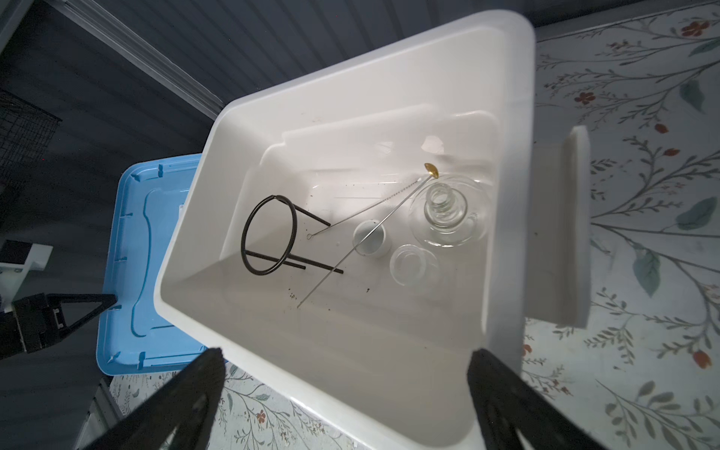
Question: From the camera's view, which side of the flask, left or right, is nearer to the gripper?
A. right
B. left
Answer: B

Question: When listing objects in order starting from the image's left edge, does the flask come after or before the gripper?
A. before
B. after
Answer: B

